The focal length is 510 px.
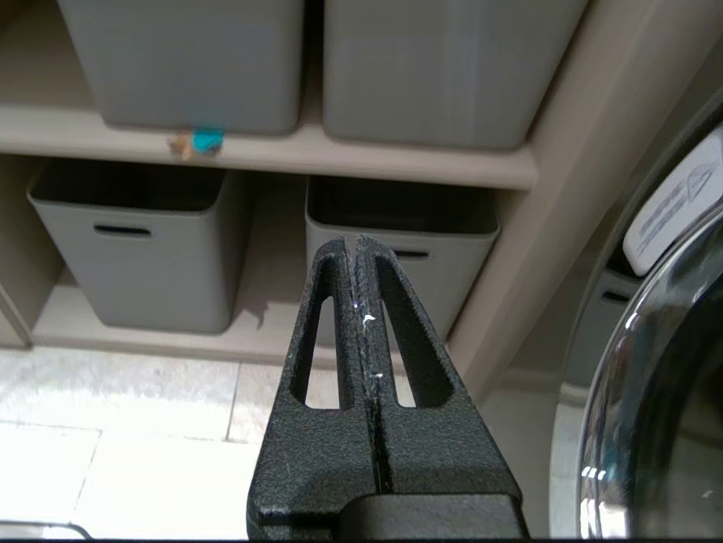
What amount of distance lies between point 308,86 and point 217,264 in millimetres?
284

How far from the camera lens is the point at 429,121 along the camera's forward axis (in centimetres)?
56.5

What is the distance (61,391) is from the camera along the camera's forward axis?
809mm

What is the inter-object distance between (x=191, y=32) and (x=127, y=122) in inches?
5.65

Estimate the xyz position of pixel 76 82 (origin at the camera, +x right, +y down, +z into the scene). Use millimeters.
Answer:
(-371, -247, 623)

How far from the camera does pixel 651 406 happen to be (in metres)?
0.388

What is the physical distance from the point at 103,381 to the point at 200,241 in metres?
0.354

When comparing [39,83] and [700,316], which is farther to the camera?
[39,83]

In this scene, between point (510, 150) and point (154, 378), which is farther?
point (154, 378)

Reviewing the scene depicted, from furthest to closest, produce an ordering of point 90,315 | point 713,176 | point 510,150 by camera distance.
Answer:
point 90,315 → point 510,150 → point 713,176

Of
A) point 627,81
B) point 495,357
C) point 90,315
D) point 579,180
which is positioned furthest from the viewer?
point 90,315

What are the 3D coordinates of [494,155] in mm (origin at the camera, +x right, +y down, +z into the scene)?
(151, -134, 607)

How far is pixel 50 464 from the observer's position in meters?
0.731

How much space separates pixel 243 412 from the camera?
0.833m

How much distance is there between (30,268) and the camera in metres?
0.800

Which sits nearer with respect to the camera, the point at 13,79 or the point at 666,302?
the point at 666,302

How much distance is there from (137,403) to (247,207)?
1.308ft

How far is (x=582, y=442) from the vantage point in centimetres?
44.4

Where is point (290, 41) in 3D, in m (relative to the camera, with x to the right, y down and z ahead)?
(-0.072, -0.228, 0.497)

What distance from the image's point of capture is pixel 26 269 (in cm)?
79.0

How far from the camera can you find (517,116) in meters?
0.566

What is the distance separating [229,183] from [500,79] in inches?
15.09

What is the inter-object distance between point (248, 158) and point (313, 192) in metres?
0.171
